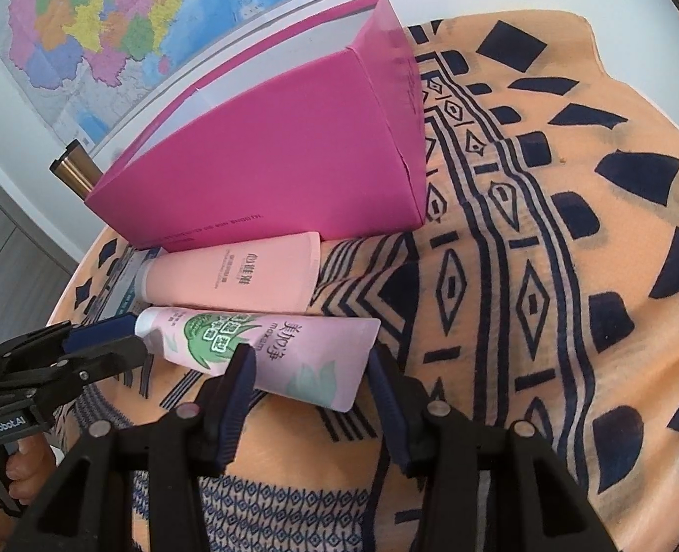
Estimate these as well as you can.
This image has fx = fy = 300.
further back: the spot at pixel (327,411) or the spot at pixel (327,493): The spot at pixel (327,411)
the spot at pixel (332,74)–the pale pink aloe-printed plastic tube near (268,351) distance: 11 cm
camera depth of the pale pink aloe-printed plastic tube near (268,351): 12 cm
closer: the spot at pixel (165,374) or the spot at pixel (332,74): The spot at pixel (332,74)
